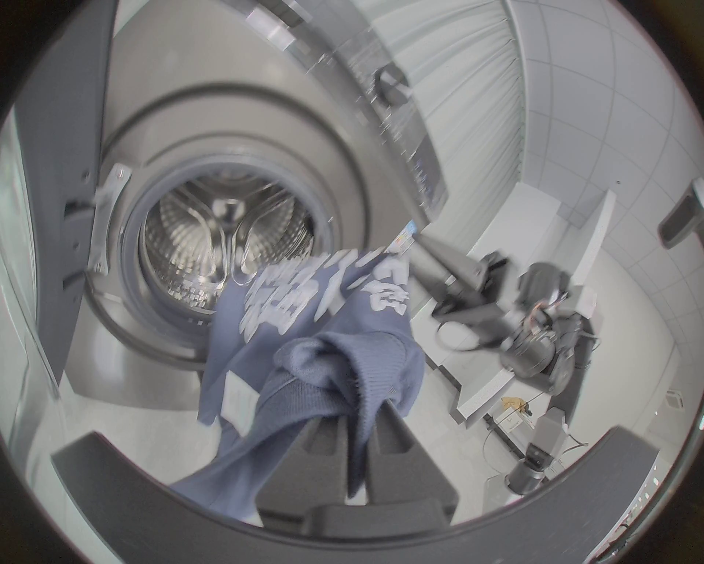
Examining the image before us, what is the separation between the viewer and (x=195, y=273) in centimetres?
44.5

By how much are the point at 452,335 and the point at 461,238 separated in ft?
3.744

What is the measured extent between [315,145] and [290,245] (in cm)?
41.1

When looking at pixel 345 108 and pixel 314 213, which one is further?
pixel 314 213

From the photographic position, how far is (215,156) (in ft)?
0.495

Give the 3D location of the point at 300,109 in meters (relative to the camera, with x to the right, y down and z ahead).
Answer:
(-0.058, -0.193, 0.164)

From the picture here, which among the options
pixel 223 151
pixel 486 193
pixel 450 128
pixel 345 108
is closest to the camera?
pixel 223 151

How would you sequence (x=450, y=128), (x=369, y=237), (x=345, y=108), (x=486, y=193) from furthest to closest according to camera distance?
(x=486, y=193) → (x=450, y=128) → (x=369, y=237) → (x=345, y=108)

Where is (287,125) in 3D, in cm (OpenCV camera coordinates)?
(-7.3, -17.9, 17.3)

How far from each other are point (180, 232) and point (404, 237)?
55.7 centimetres

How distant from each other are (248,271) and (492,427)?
299.0 cm

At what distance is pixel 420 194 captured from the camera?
0.333 m

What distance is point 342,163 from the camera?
0.236 meters

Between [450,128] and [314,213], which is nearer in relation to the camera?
[314,213]

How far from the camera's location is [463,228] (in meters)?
1.782

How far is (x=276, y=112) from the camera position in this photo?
0.515 ft

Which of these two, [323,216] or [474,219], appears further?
[474,219]

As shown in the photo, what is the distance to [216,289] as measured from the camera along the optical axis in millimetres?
525

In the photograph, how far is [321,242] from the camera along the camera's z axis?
0.300 meters

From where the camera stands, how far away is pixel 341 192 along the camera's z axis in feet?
0.876

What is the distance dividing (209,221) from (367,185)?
0.415 metres

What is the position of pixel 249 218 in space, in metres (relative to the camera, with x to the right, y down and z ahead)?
(-0.274, -0.171, 0.459)

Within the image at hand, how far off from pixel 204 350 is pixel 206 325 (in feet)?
0.157
